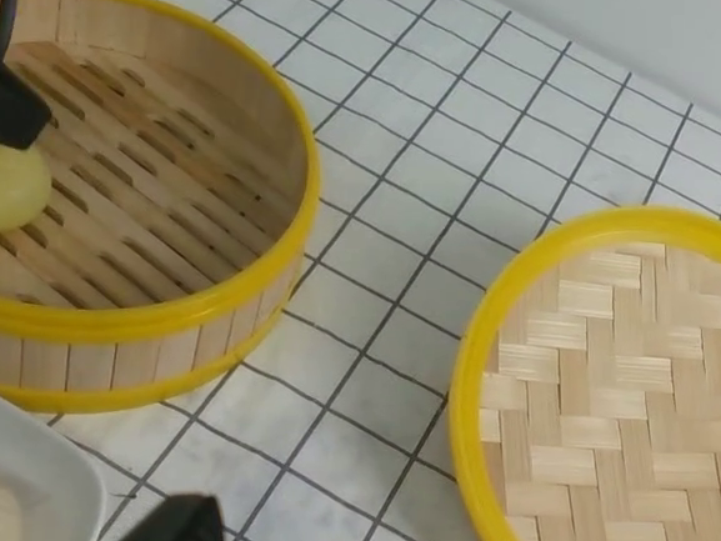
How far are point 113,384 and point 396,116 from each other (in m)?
0.279

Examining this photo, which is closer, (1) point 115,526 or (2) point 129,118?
(1) point 115,526

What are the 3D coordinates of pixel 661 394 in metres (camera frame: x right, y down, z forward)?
(0.151, 0.062, 0.560)

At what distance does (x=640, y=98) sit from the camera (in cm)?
78.1

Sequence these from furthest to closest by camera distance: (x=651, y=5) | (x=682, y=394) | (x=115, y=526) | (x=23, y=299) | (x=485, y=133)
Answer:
(x=651, y=5)
(x=485, y=133)
(x=682, y=394)
(x=23, y=299)
(x=115, y=526)

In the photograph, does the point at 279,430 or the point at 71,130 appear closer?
the point at 279,430

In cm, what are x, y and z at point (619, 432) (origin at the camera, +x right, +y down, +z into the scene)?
(12.7, 8.0, 54.7)

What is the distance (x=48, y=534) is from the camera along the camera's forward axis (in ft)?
1.513

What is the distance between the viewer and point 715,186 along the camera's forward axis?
73.6cm

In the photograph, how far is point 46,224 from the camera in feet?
1.789

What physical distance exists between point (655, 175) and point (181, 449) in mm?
374

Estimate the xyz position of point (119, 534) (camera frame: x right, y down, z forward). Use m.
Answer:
(-0.100, 0.110, 0.481)

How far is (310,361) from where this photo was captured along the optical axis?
56.4cm

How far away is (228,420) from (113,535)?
0.077 m

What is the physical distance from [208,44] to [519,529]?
0.302m

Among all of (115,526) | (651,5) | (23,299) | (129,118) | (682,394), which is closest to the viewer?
(115,526)

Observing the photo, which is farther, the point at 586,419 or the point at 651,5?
the point at 651,5

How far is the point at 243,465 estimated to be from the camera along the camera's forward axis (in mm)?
517

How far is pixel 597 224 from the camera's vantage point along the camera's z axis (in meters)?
0.561

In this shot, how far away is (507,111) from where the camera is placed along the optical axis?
0.736 metres

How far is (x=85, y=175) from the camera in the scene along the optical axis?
1.882 feet

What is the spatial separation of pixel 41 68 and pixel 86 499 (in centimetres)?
25.5

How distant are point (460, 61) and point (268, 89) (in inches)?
7.90
